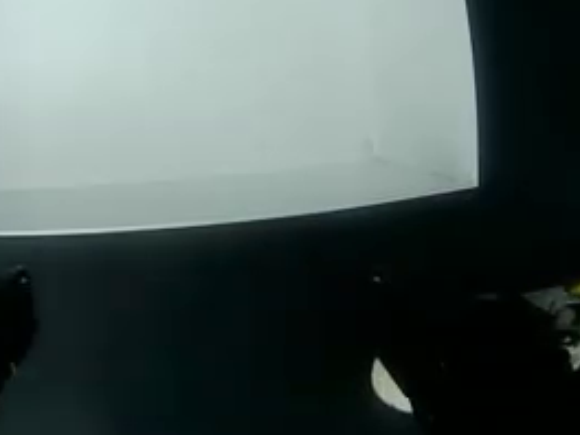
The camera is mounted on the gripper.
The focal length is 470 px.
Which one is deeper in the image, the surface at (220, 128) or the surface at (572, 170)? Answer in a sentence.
The surface at (572, 170) is deeper.
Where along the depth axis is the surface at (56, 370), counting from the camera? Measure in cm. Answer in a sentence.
I'd estimate 35.4 cm.
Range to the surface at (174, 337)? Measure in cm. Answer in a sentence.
It's roughly 36.5 cm from the lens.
